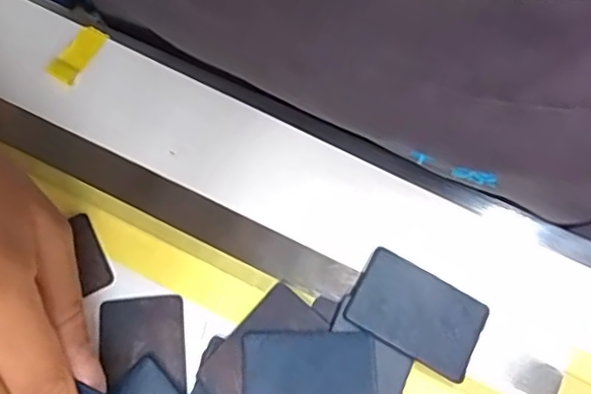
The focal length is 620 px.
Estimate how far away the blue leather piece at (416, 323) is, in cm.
25.7
